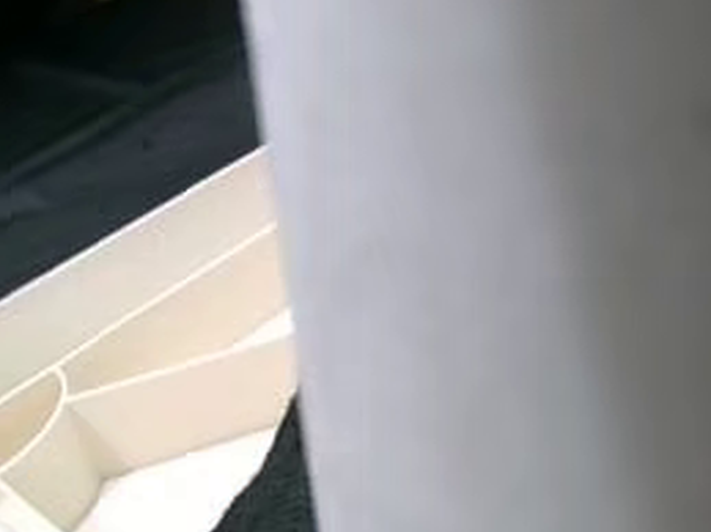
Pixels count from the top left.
Ranking the surface at (105, 193) and the surface at (415, 374) by depth, the farther comes out as the surface at (105, 193).
Comparing how far the surface at (226, 429) and the surface at (495, 75) are from the camera, the farther is the surface at (226, 429).
The nearer to the camera, of the surface at (204, 434) and the surface at (53, 190), is the surface at (204, 434).
